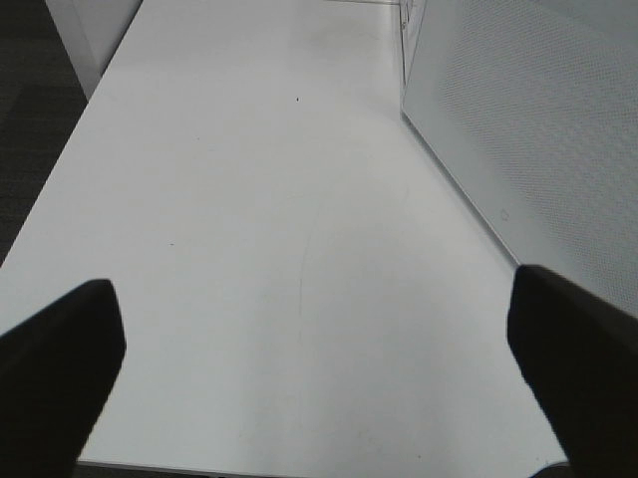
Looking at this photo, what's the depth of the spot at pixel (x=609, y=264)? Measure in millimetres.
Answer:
323 millimetres
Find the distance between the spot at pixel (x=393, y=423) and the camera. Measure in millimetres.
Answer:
346 millimetres
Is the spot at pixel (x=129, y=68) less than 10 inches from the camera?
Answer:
No
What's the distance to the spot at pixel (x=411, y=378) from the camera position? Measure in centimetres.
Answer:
36.5 centimetres
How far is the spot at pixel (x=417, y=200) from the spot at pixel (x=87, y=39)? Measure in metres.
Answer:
0.400 metres
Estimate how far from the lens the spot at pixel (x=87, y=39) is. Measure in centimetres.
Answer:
54.7 centimetres
